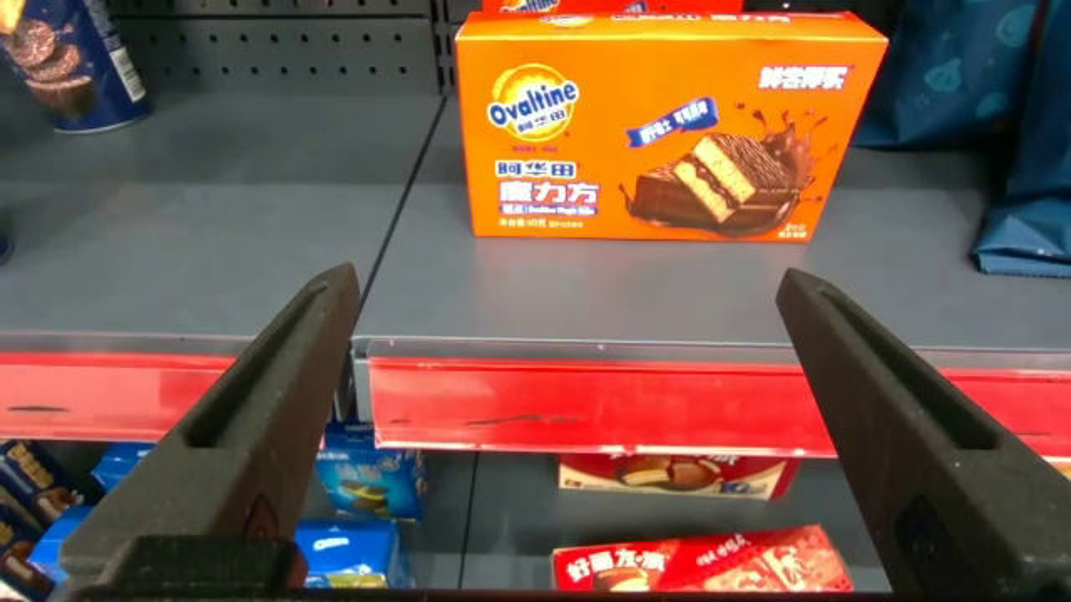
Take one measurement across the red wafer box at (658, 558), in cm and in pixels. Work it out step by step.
Physical span ≈ 25.2 cm
Opposite edges: (553, 558), (840, 558)
Apparent span = 840 - 553 = 287 px
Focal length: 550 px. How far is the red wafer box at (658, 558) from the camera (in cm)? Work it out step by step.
Distance = focal length × physical span / apparent span = 550 × 25.2 / 287 = 48.3 cm
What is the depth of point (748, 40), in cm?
22.5
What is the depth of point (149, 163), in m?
0.369
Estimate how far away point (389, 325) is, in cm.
24.3
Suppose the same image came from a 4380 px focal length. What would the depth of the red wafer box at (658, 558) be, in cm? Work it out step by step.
Distance = focal length × physical span / apparent span = 4380 × 25.2 / 287 = 384.6 cm
